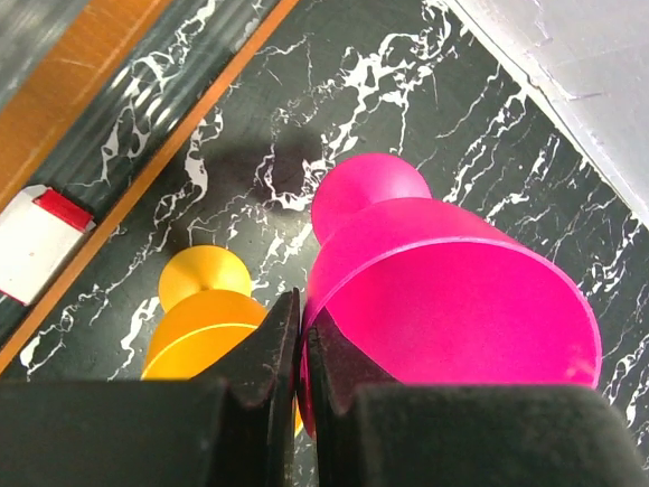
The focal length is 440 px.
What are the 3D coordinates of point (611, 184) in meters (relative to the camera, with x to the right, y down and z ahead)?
(0.301, -0.062, 0.467)

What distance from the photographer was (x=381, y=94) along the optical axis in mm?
367

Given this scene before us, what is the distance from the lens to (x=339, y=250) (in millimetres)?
126

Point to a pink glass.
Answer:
(451, 292)

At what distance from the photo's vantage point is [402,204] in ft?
0.438

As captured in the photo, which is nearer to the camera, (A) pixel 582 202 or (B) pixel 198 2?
(B) pixel 198 2

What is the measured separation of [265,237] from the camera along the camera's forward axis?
363 mm

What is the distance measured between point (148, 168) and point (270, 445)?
11.16 inches

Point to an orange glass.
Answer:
[199, 316]

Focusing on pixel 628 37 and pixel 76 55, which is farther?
pixel 628 37

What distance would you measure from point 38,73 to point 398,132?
278 mm

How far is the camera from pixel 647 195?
1.539 ft

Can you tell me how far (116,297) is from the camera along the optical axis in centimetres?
33.7

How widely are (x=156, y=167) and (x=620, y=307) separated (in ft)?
1.714

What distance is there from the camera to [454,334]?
165 mm

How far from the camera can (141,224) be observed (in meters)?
0.331

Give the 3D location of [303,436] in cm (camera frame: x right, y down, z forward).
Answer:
(-2.0, 18.6, 42.0)

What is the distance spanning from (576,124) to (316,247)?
0.284 metres

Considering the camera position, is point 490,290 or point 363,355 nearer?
point 363,355
